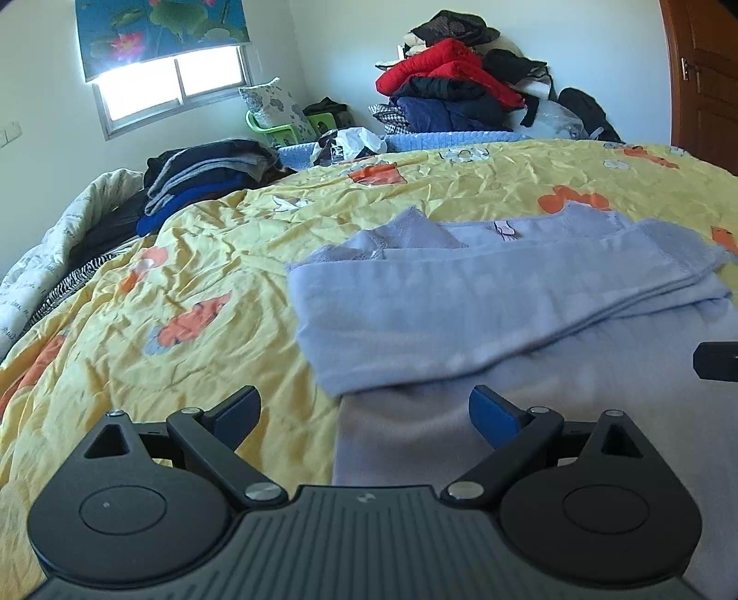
**Question:** Guess how far the point at (156, 99) is from the lens.
A: 0.286m
B: 1.506m
C: 0.497m
D: 0.865m
**Answer:** B

**Question:** Tell me the distance from the viewpoint to the point at (173, 195).
A: 0.582m
B: 0.166m
C: 0.310m
D: 0.088m
**Answer:** A

**Question:** How much farther away does the point at (275, 355) sit than the point at (333, 430)?
A: 0.098m
B: 0.056m
C: 0.032m
D: 0.171m
**Answer:** B

**Question:** Depth of the point at (114, 147) from the viewer?
A: 0.916m
B: 1.374m
C: 3.093m
D: 2.062m
**Answer:** B

**Question:** What's the distance from my viewpoint to the point at (245, 520)?
A: 0.051m
B: 0.072m
**Answer:** A

**Question:** What distance separates the point at (478, 472) from the camera?
A: 0.065m
B: 0.036m
**Answer:** A

